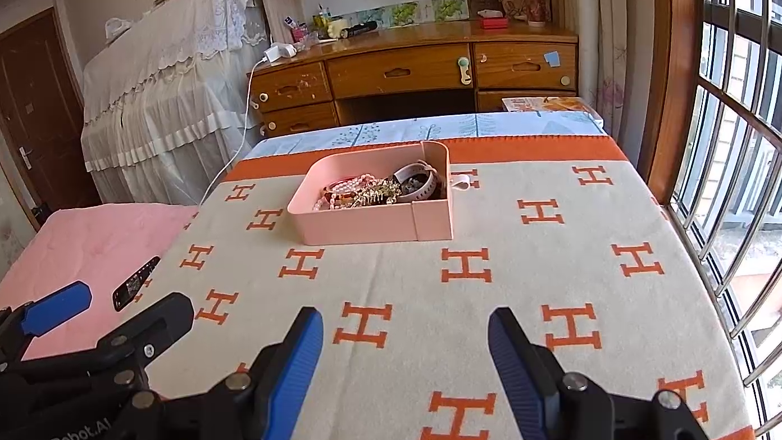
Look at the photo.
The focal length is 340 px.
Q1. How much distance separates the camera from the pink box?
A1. The camera is 33.7 centimeters from the pink box.

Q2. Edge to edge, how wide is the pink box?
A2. Around 18.3 centimeters, I'd say.

